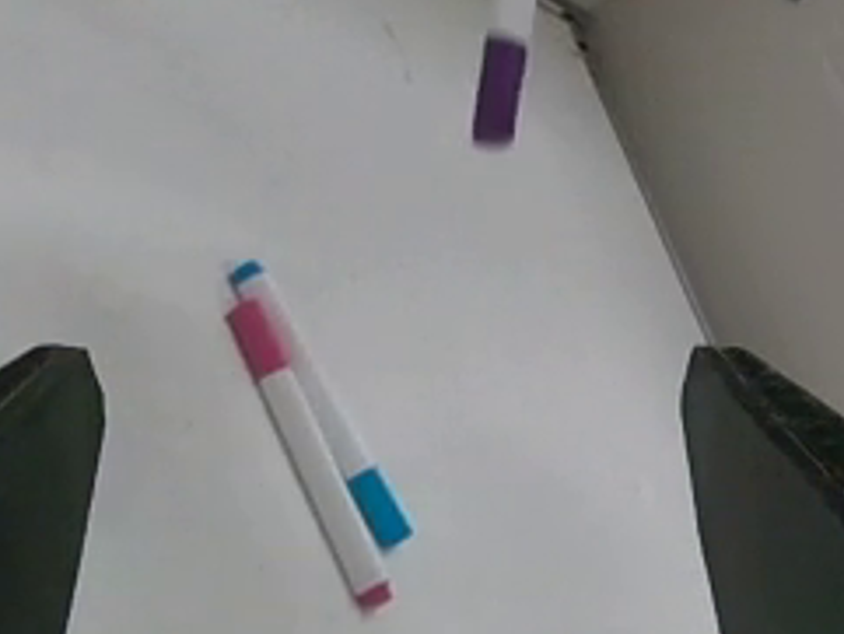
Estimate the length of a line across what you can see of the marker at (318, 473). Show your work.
Real span ≈ 12.3 cm
Edges: (242, 301), (378, 609)
Apparent span = √((378 − 242)² + (609 − 301)²) = 337 px
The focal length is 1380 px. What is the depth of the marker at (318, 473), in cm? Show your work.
Distance from the camera = focal length × real span ÷ apparent span = 1380 × 12.3 ÷ 337 = 50.4 cm
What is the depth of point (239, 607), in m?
0.44
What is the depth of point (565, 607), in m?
0.59
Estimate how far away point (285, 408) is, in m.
0.51
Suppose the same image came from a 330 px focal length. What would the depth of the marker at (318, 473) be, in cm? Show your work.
Distance from the camera = focal length × real span ÷ apparent span = 330 × 12.3 ÷ 337 = 12.0 cm
